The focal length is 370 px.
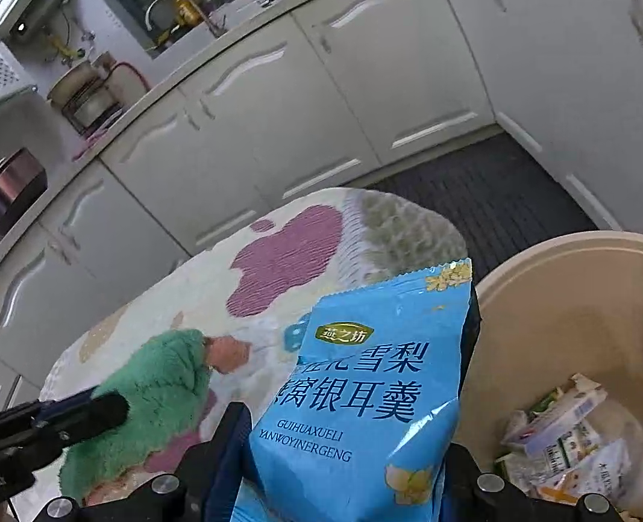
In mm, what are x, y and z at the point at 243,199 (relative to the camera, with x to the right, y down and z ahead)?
(-308, -249, 1451)

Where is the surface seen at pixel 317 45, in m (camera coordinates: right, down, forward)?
(-0.012, -0.704, 1.061)

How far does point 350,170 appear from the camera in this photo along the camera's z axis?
136.3 centimetres

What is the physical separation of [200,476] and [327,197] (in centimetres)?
31.4

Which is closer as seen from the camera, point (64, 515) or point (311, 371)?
point (64, 515)

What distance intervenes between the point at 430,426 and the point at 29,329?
1104 millimetres

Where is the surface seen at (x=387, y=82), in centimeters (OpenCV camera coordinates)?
(21.7, -60.9, 114.1)

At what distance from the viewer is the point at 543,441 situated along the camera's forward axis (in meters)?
0.31

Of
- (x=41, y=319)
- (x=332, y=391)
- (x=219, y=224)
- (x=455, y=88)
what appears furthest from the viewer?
(x=219, y=224)

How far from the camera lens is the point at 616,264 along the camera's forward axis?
0.797ft

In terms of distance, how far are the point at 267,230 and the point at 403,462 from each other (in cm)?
31.9

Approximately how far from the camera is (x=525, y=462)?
1.022ft

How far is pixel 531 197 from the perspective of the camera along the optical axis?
3.045 ft

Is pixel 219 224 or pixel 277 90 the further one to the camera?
pixel 219 224

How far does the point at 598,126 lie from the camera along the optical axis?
50.7 centimetres

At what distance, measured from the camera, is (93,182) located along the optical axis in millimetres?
1224

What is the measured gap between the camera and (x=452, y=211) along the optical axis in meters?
1.07

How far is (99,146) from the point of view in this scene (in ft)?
4.04

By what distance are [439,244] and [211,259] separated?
0.907ft

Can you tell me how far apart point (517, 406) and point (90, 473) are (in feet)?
1.34

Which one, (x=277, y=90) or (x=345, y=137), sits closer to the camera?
(x=277, y=90)

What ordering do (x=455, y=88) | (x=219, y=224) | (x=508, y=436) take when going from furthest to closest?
(x=219, y=224), (x=455, y=88), (x=508, y=436)

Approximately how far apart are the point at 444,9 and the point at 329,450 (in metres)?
1.29
